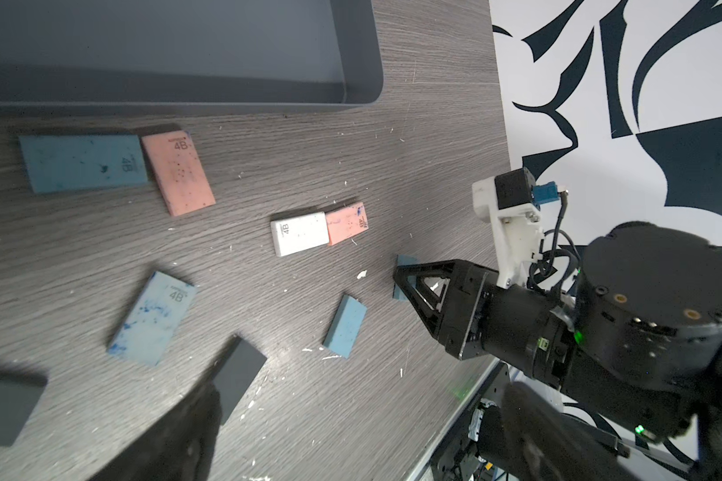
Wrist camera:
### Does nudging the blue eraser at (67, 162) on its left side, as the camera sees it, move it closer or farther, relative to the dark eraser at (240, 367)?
closer

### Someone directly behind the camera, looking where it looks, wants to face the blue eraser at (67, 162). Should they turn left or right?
left

